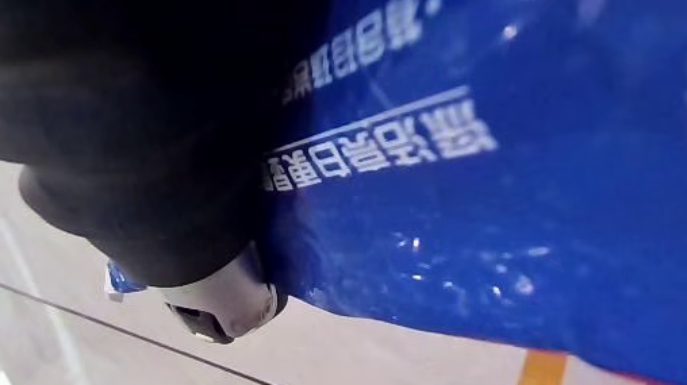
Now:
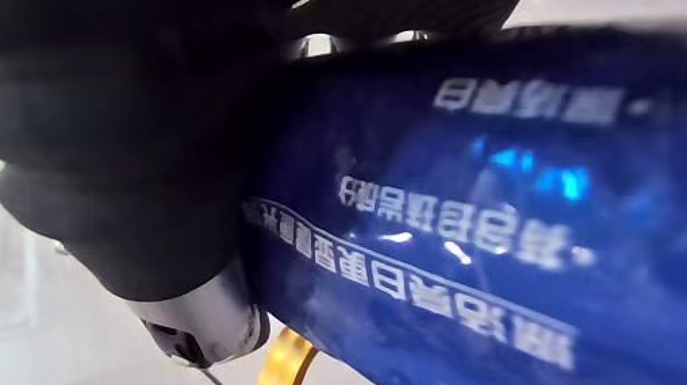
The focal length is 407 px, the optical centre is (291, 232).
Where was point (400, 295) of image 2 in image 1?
moved
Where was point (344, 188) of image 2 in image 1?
moved
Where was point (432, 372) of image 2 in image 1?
on the gripper
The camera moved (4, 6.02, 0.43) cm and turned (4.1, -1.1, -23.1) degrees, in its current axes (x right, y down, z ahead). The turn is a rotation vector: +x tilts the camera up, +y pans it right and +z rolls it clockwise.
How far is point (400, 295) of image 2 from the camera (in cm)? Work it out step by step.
Same point in image 1: it moved, so can't triangulate
Depth by eye ≈ 6.3 cm
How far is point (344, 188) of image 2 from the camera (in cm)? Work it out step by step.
Same point in image 1: it moved, so can't triangulate
Depth by eye ≈ 6.6 cm
